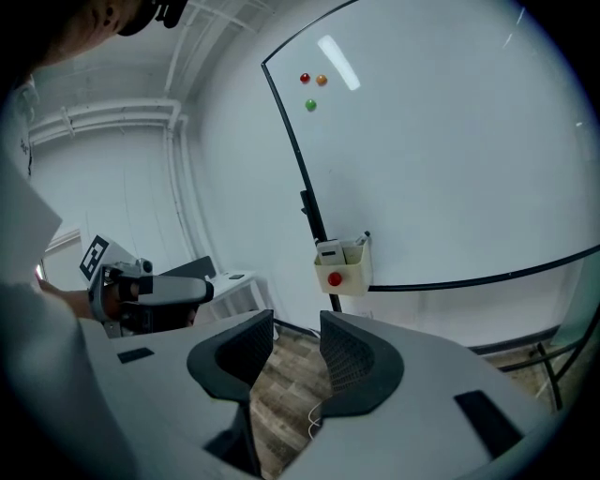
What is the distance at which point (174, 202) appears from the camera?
4.007ft

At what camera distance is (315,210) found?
398 millimetres

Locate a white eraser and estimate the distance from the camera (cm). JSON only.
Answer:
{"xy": [329, 249], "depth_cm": 30.1}

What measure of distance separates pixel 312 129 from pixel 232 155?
3.653 ft

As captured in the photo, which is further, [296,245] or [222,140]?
[222,140]

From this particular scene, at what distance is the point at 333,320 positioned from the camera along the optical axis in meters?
0.09

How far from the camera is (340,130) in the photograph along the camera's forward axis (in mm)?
287

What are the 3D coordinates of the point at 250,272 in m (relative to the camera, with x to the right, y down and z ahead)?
(-0.421, 0.281, 1.218)

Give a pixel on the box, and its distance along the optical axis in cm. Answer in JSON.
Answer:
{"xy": [343, 273], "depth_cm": 28.8}

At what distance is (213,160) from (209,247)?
38.76 inches

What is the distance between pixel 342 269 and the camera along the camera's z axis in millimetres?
288

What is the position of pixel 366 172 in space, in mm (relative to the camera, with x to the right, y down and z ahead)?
(157, -157, 289)

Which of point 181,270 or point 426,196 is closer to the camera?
point 426,196

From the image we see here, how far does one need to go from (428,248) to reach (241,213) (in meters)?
1.29

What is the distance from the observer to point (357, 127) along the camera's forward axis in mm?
263

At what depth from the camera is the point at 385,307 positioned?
27.57 inches

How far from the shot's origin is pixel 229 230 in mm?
1422

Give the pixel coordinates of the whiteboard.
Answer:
(451, 169)

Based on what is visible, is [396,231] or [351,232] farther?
[351,232]

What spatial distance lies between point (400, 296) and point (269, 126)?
1331 millimetres
